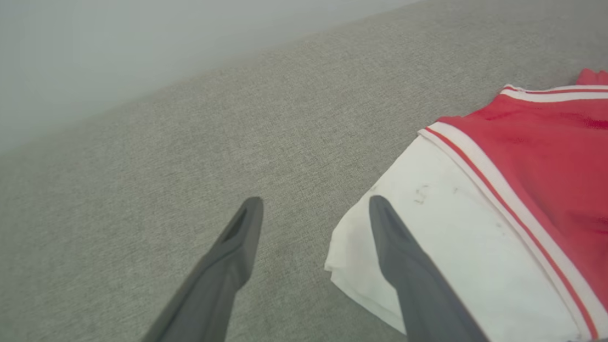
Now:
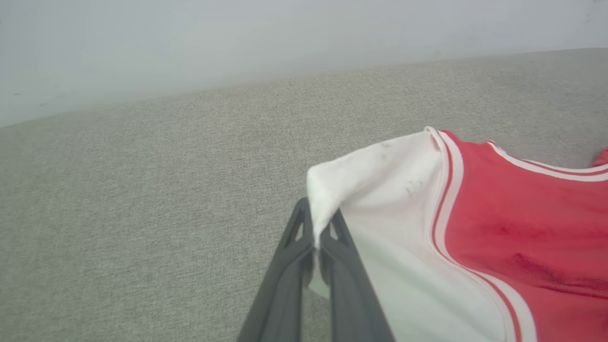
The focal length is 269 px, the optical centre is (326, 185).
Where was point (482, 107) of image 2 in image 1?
[429, 58]
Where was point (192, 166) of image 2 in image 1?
[121, 193]
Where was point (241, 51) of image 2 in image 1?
[169, 47]
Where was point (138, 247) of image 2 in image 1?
[76, 297]
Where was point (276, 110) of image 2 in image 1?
[206, 108]
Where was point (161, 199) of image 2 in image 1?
[93, 238]
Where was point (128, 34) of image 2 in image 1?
[40, 57]
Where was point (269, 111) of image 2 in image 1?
[198, 111]
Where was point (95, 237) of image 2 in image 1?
[32, 294]
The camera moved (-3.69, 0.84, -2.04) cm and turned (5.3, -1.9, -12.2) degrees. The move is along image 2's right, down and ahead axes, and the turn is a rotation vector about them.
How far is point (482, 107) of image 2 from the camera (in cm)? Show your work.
In image 1: (429, 58)
Lens distortion: small
With the camera's turn undone = (429, 58) rotated by (-5.3, 1.9, 12.2) degrees = (457, 110)
Shift in x = 457 − 482 = -25 px
Pixels from centre = 457 − 326 = 131 px
Depth = (focal length × move right − pixels from centre × move ahead) ÷ shift = (269 × (-3.69) − 131 × (-2.04)) ÷ (-25) = (-992.61 − (-267.24)) ÷ (-25) = -725.37 ÷ (-25) = 29.0 cm
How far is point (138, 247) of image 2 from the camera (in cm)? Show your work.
In image 1: (76, 297)
Lens distortion: too large to triangulate
Depth by eye ≈ 18.6 cm
